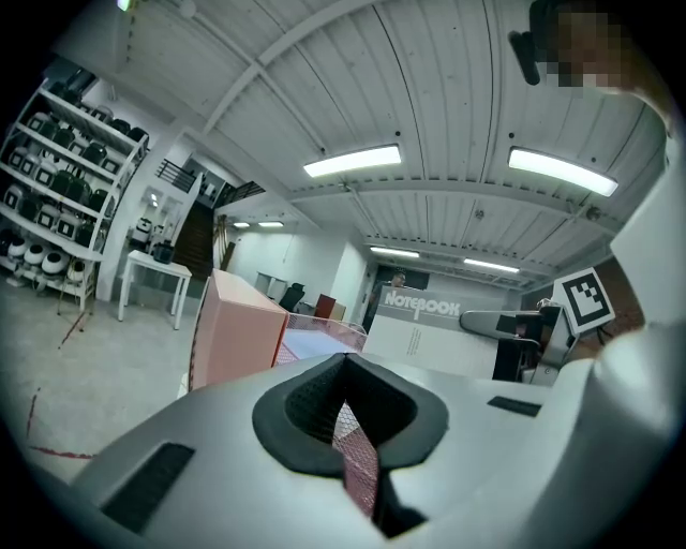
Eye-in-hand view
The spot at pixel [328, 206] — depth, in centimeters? 336.3 cm
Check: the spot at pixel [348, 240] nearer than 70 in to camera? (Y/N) N
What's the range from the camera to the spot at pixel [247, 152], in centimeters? 215.4 cm
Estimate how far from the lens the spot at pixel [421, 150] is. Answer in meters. 1.458 m
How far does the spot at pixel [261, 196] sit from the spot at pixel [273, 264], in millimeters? 1878 mm
